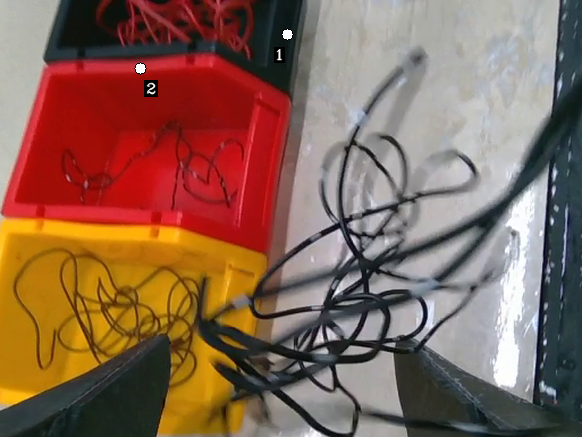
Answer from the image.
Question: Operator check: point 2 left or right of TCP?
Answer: left

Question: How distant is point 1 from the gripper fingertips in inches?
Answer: 11.0 inches

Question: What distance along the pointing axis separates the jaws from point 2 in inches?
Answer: 9.1 inches

